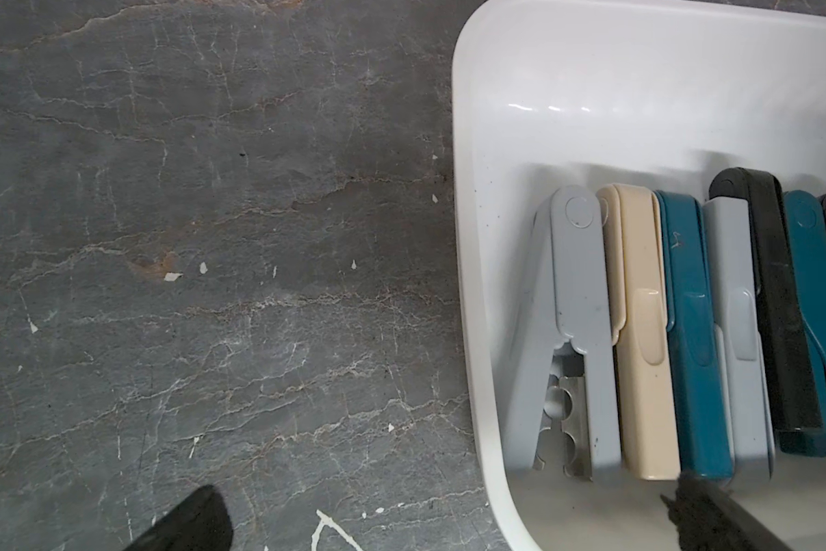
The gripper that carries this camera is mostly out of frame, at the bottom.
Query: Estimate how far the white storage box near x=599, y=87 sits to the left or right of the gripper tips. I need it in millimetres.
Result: Right 88 millimetres
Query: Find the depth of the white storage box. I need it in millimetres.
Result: 279 millimetres
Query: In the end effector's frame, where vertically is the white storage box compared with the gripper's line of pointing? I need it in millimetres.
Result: Up 49 millimetres
